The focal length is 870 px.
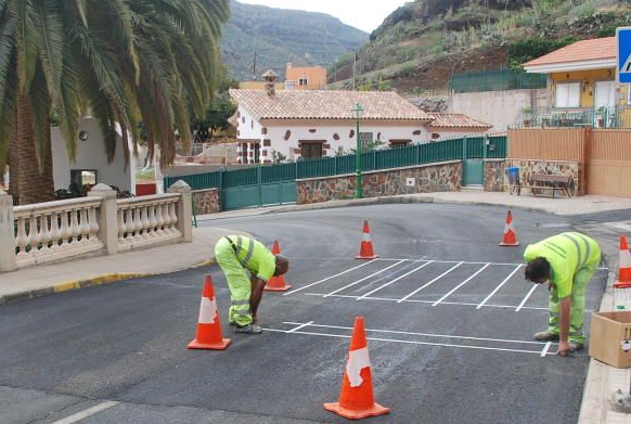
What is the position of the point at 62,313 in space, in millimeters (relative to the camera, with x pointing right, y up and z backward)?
(-3479, -1397, -11705)

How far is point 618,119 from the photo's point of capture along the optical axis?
3401 cm

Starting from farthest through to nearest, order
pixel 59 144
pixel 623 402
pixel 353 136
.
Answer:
1. pixel 353 136
2. pixel 59 144
3. pixel 623 402

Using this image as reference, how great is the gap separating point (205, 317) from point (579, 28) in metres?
69.7

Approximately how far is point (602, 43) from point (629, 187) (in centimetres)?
1856

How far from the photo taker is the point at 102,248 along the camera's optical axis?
16922 millimetres

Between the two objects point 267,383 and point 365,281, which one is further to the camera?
point 365,281

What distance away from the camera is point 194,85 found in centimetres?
1921

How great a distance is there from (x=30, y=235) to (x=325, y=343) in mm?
7579

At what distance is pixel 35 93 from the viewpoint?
53.4 feet

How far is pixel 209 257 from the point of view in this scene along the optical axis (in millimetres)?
17382

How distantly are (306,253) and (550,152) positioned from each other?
17888mm

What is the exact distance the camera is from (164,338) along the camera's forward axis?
1017cm

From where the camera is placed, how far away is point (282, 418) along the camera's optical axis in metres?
7.27

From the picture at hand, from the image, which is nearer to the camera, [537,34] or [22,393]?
[22,393]

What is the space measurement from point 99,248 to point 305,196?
28.0m

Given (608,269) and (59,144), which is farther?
(59,144)

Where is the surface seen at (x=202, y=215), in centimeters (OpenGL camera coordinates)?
(-563, -17, -4287)

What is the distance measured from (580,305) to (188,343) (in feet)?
14.5

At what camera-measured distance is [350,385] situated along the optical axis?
24.1 ft

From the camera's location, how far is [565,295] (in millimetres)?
9337

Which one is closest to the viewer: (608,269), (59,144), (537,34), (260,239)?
(608,269)

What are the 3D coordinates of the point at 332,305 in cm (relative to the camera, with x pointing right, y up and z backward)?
(24, -134, -1241)
